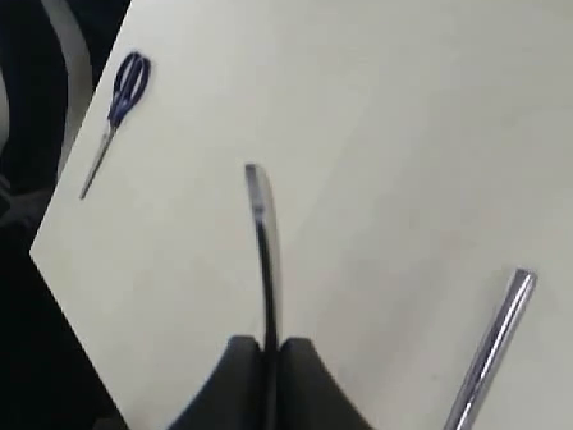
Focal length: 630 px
is the knife seen at (481, 373) closer than 50 centimetres to the camera
Return a boolean. true
I'd like to know which is nearer the camera: the surface at (94, 152) or the surface at (255, 271). The surface at (255, 271) is closer.
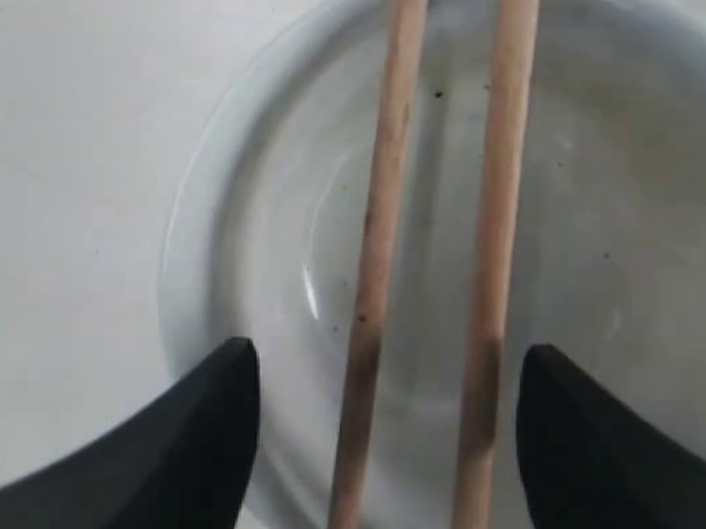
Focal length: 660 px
is the white bowl seen at (697, 196) closer than 20 centimetres to the camera
Return a boolean. true
